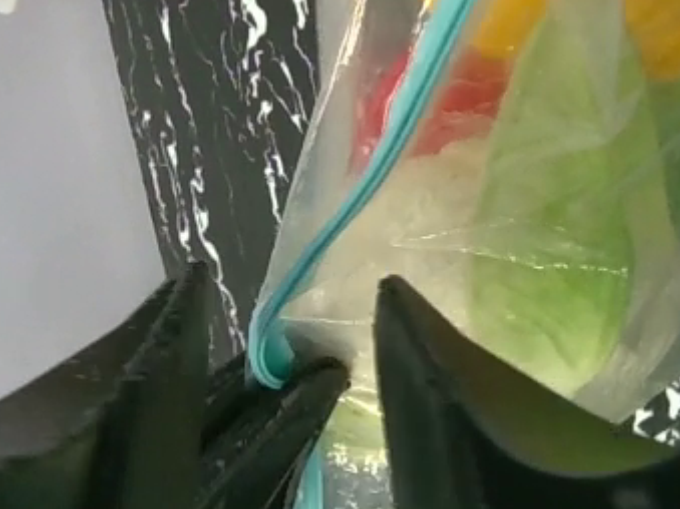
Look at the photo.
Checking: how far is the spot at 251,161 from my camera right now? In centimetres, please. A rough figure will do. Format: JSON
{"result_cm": 56}
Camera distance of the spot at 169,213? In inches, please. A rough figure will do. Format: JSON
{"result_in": 27}
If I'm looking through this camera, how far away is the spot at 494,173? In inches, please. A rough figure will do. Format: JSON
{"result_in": 7}
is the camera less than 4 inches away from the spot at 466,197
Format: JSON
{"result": false}
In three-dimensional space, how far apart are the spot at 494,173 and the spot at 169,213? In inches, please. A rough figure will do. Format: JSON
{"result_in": 21}
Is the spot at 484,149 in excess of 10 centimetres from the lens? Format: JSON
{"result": true}
